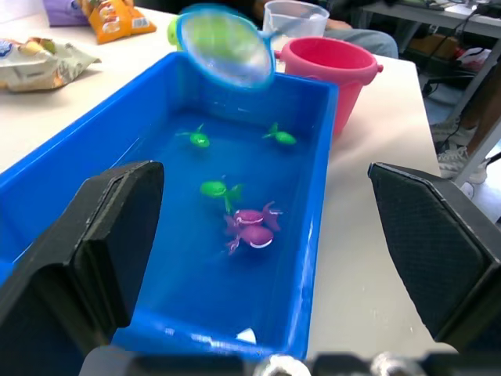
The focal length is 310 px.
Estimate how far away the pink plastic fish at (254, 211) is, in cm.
25.3
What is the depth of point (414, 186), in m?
0.075
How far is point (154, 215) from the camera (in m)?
0.088
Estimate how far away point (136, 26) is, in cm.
58.6
